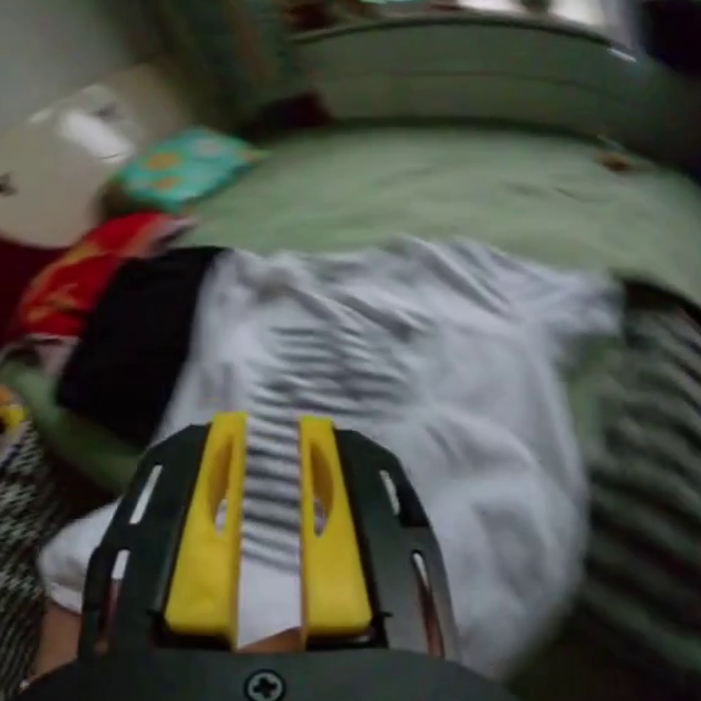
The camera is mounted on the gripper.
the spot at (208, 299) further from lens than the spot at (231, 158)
No.
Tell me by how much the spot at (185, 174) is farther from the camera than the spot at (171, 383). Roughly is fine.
55 cm.
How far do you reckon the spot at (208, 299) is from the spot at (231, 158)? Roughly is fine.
92 cm.
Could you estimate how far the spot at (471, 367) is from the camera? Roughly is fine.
44 cm.
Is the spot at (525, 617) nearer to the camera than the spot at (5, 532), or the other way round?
The spot at (525, 617).
